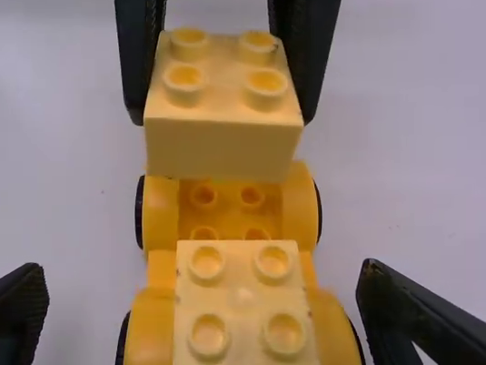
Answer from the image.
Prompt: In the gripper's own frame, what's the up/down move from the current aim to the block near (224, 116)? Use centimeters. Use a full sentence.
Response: From the hand camera's perspective, the block near (224, 116) is offset from the gripper centerline by 4.8 centimeters up.

